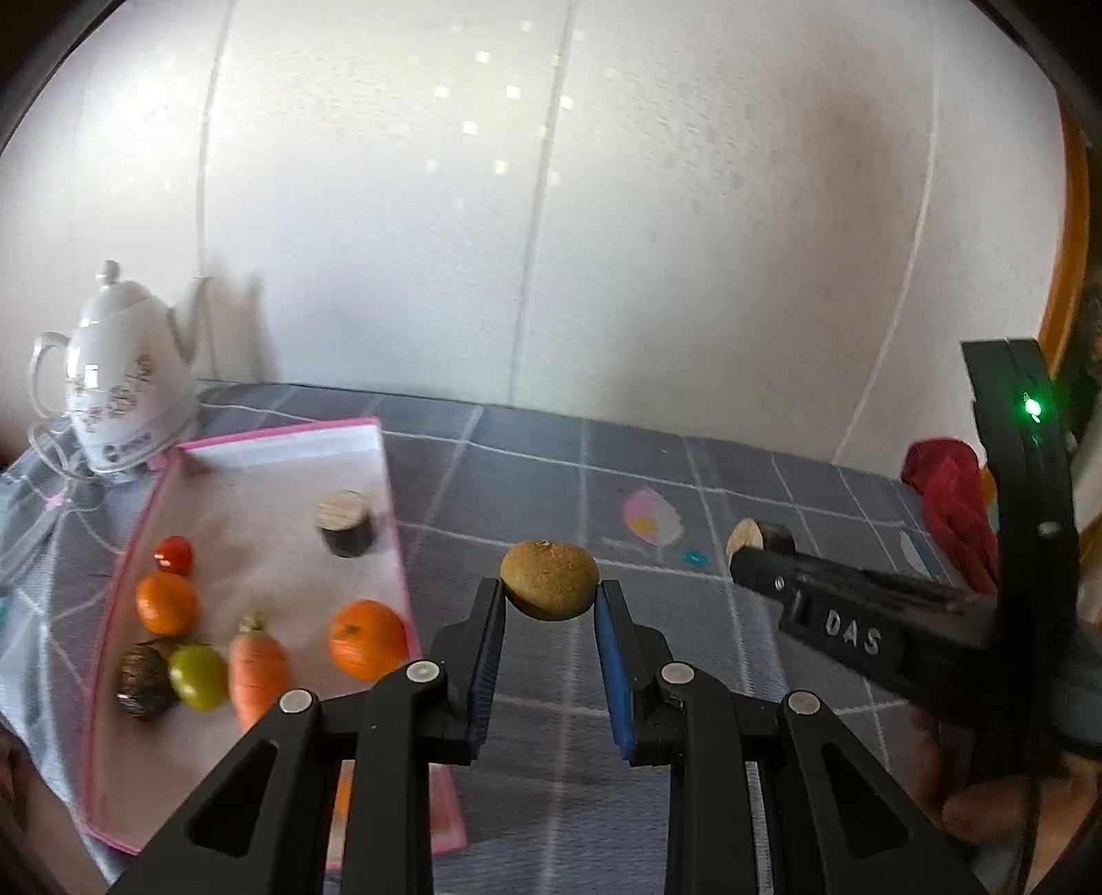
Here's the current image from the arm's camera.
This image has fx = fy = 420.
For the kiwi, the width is 2.9 centimetres.
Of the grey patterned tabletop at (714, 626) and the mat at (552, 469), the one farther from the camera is the mat.
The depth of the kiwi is 11.7 centimetres.
